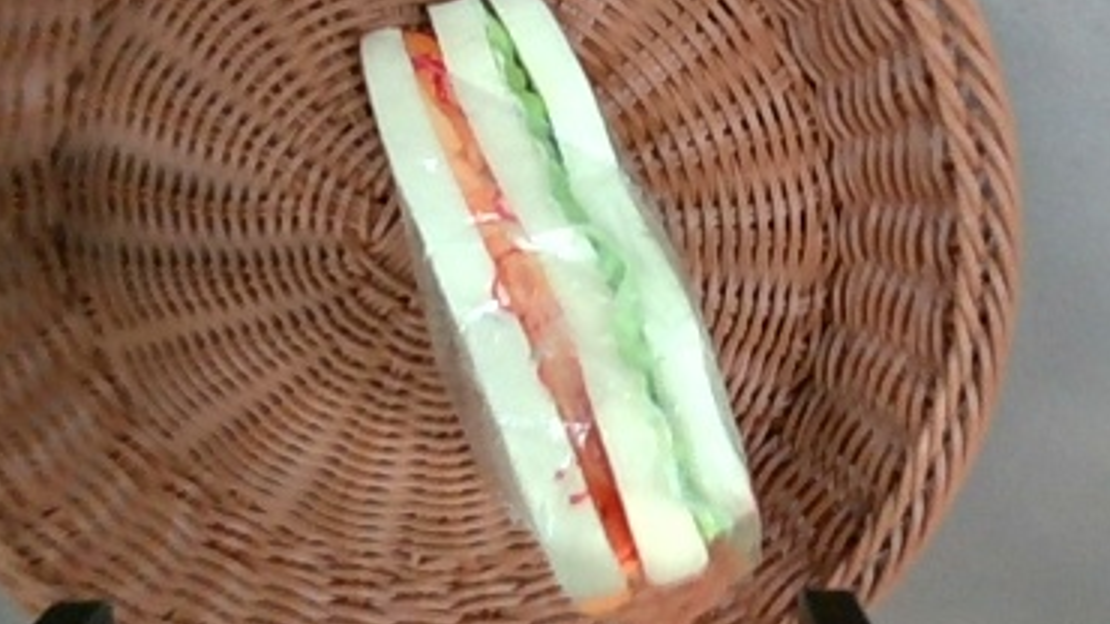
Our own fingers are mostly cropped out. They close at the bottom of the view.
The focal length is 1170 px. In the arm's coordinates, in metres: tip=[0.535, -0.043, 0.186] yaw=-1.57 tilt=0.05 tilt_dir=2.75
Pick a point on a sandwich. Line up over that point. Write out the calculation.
Sandwich: at (559, 289)
Going straight down, the gripper lands at: (557, 418)
Offset right in the picture ≈ -0.001 m
Offset up in the picture ≈ 0.021 m
Picture right, in the arm's axes = (cos(yaw), sin(yaw)) = (cos(-1.57), sin(-1.57)) = (0.001, -1.000)
Picture up, in the arm's axes = (-sin(yaw), cos(yaw)) = (1.000, 0.001)
Move = offset right · picture right + offset up · picture up = -0.001 · (0.001, -1.000) + 0.021 · (1.000, 0.001) = (0.021, 0.001) m
New position = tip + move = (0.535, -0.043) + (0.021, 0.001) = (0.556, -0.042) m
Distance to move = √(0.021² + 0.001²) = 0.021 m
Lined up before the move (within 0.02 m)? 0.021 ≥ 0.02, so no
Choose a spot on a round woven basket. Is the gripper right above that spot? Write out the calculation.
Round woven basket: at (100, 157)
Going straight down, the gripper lands at: (557, 418)
Offset right in the picture ≈ -0.132 m
Offset up in the picture ≈ 0.038 m
Picture right, in the arm's axes = (cos(yaw), sin(yaw)) = (cos(-1.57), sin(-1.57)) = (0.001, -1.000)
Picture up, in the arm's axes = (-sin(yaw), cos(yaw)) = (1.000, 0.001)
Move = offset right · picture right + offset up · picture up = -0.132 · (0.001, -1.000) + 0.038 · (1.000, 0.001) = (0.038, 0.132) m
New position = tip + move = (0.535, -0.043) + (0.038, 0.132) = (0.573, 0.089) m
Distance to move = √(0.038² + 0.132²) = 0.137 m
Lined up (within 0.02 m)? 0.137 ≥ 0.02, so no
